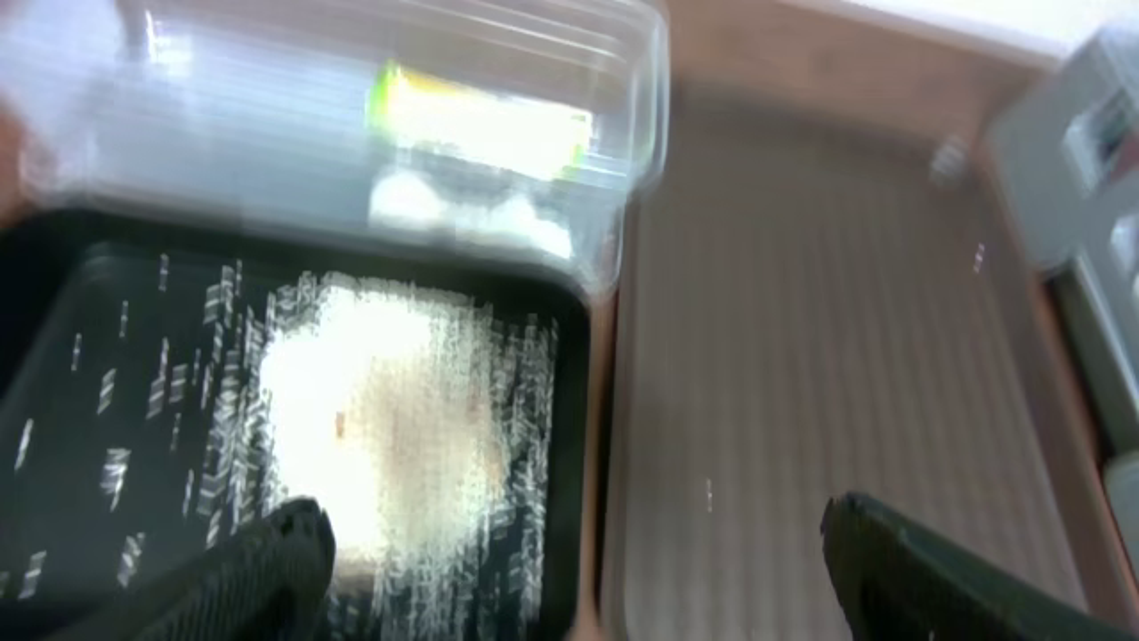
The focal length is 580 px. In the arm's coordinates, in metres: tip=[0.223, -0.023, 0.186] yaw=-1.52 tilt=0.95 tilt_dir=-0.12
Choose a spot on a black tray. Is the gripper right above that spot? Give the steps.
Black tray: at (80, 257)
Spot straight below the gripper: (474, 581)
Offset right in the picture ≈ -0.209 m
Offset up in the picture ≈ 0.145 m
Picture right, in the arm's axes = (cos(yaw), sin(yaw)) = (cos(-1.52), sin(-1.52)) = (0.051, -0.999)
Picture up, in the arm's axes = (-sin(yaw), cos(yaw)) = (0.999, 0.051)
Move = offset right × picture right + offset up × picture up = -0.209 × (0.051, -0.999) + 0.145 × (0.999, 0.051) = (0.134, 0.216) m
Target = tip + move = (0.223, -0.023) + (0.134, 0.216) = (0.357, 0.193) m
Distance to move = √(0.134² + 0.216²) = 0.254 m
Lined up (within 0.02 m)? 0.254 ≥ 0.02, so no
